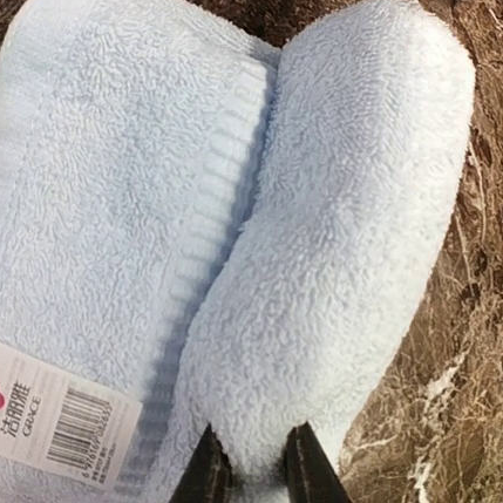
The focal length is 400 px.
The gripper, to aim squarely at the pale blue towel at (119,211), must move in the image up.
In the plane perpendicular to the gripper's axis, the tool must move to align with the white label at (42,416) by 6 cm to the left and 1 cm up.
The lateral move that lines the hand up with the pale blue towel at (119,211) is 4 cm to the left.
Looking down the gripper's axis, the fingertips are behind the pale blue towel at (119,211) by 3 cm.
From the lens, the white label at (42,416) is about 9 cm away.
